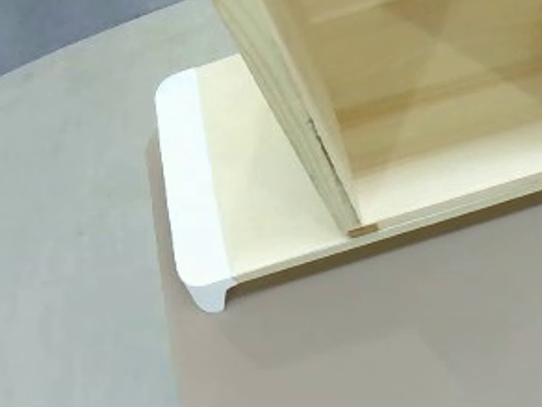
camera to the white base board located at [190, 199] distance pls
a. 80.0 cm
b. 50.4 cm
b.
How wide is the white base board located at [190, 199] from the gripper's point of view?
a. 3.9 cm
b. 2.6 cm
a.
